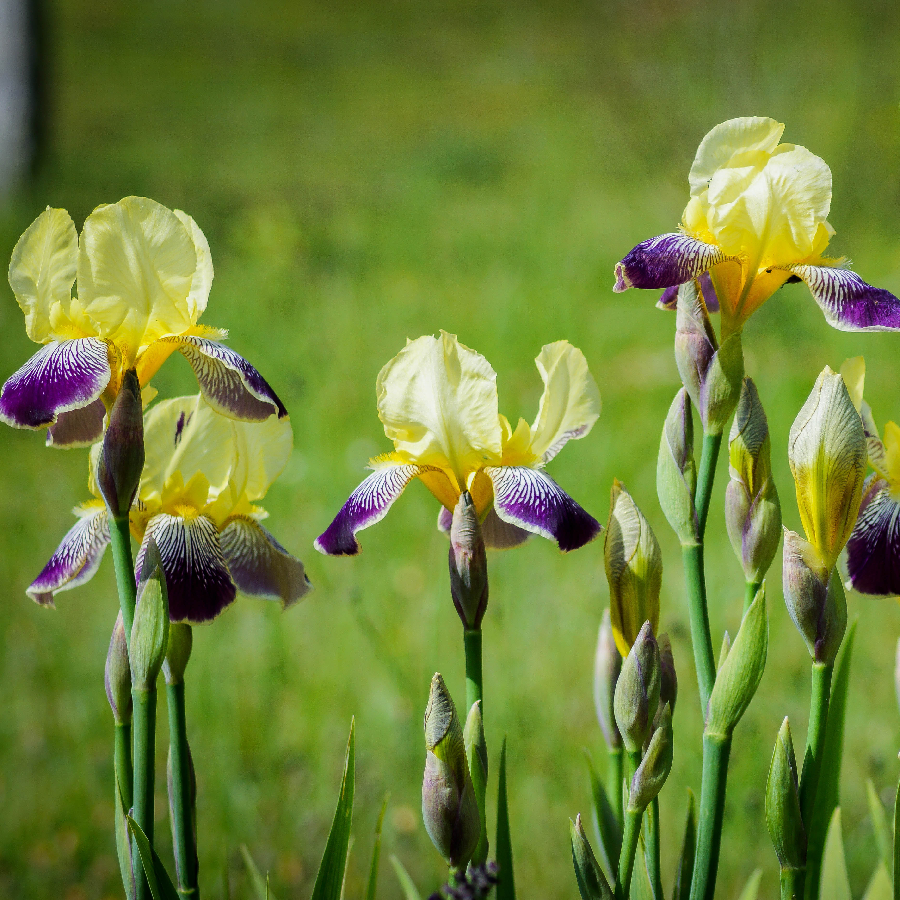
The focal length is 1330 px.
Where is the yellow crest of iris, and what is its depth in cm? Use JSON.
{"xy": [471, 420], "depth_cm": 36.3}
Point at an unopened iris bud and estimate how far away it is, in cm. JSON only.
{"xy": [752, 489], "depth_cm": 35.7}
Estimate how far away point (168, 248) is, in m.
0.353
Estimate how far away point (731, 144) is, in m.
0.377
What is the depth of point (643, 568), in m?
0.366
